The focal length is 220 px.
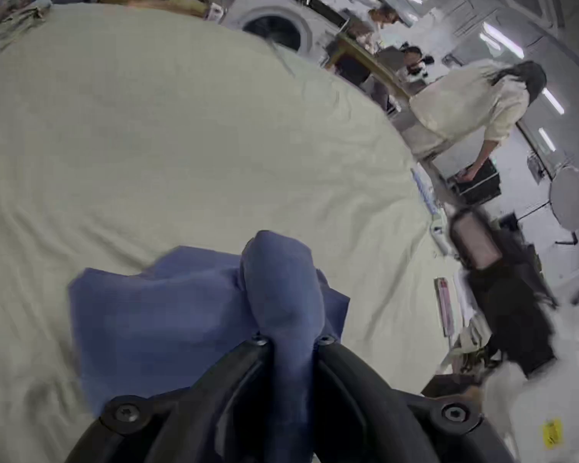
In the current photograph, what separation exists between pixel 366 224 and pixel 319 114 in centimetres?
29.2

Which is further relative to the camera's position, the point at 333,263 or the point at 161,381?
the point at 333,263

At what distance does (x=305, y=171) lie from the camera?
0.341 metres

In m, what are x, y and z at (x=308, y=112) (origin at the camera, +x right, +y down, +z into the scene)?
(0.043, -0.268, 0.444)

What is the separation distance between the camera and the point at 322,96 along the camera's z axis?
545 millimetres

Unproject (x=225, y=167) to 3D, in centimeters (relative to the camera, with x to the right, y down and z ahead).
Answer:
(-7.9, -8.0, 25.5)

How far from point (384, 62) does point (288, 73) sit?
143.7cm

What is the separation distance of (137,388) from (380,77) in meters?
1.709

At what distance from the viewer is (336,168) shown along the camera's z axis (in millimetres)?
400

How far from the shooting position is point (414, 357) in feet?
1.035

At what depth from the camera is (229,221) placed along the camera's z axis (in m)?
0.229

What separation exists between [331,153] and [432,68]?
6473 mm

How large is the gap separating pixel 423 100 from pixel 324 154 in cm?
116.8

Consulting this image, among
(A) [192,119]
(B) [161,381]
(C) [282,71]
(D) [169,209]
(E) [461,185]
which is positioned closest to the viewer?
(B) [161,381]

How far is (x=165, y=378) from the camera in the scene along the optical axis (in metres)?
0.122

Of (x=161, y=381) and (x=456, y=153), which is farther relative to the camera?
(x=456, y=153)

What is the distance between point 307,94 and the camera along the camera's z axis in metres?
0.494

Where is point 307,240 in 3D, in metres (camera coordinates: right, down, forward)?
(0.023, 0.011, 0.282)

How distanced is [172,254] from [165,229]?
28mm

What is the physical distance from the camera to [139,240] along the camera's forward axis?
6.55 inches

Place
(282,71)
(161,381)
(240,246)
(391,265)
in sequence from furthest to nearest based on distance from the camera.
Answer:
(282,71) → (391,265) → (240,246) → (161,381)

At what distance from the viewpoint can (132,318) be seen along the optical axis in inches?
4.97
